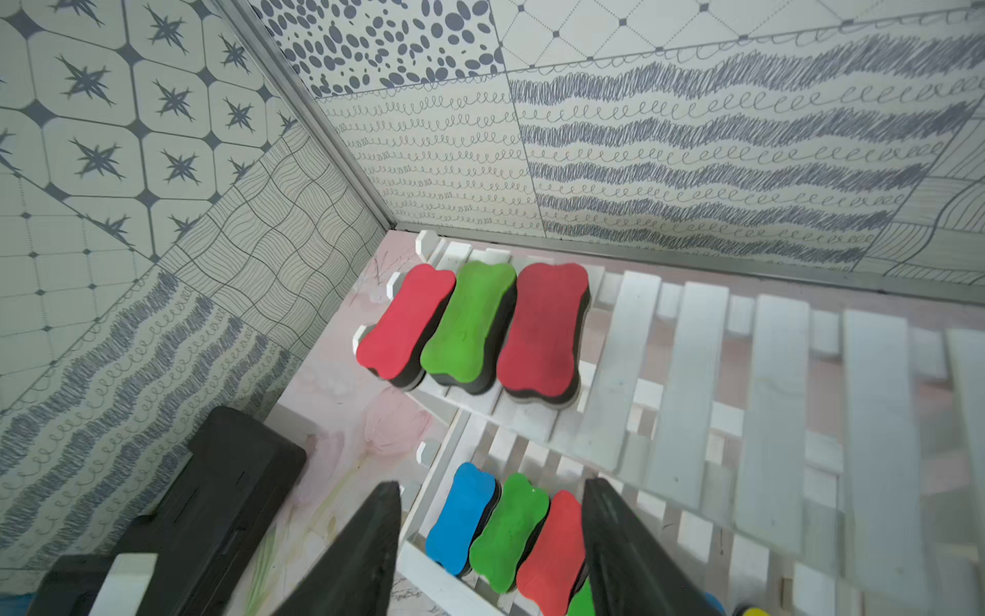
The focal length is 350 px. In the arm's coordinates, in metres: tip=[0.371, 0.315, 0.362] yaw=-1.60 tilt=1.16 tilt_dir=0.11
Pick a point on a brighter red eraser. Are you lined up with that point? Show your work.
Brighter red eraser: pixel (388, 351)
Spot straight below the gripper: (573, 558)
Error right in the picture ≈ -0.073 m
Error up in the picture ≈ 0.080 m
Picture right, in the arm's axes = (cos(yaw), sin(yaw)) = (cos(-1.60), sin(-1.60)) = (-0.029, -1.000)
Picture up, in the arm's axes = (-sin(yaw), cos(yaw)) = (1.000, -0.029)
Move = error right × picture right + error up × picture up = -0.073 × (-0.029, -1.000) + 0.080 × (1.000, -0.029) = (0.082, 0.071) m
Target = tip + move = (0.371, 0.315) + (0.082, 0.071) = (0.453, 0.386) m
Distance to move = √(0.082² + 0.071²) = 0.108 m
Lined up (within 0.02 m)? 0.108 ≥ 0.02, so no
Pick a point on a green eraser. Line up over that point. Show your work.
Green eraser: pixel (497, 550)
Spot straight below the gripper: (573, 558)
Error right in the picture ≈ -0.054 m
Error up in the picture ≈ 0.005 m
Picture right, in the arm's axes = (cos(yaw), sin(yaw)) = (cos(-1.60), sin(-1.60)) = (-0.029, -1.000)
Picture up, in the arm's axes = (-sin(yaw), cos(yaw)) = (1.000, -0.029)
Move = error right × picture right + error up × picture up = -0.054 × (-0.029, -1.000) + 0.005 × (1.000, -0.029) = (0.007, 0.054) m
Target = tip + move = (0.371, 0.315) + (0.007, 0.054) = (0.378, 0.369) m
Distance to move = √(0.007² + 0.054²) = 0.054 m
Lined up before moving (within 0.02 m)? 0.054 ≥ 0.02, so no
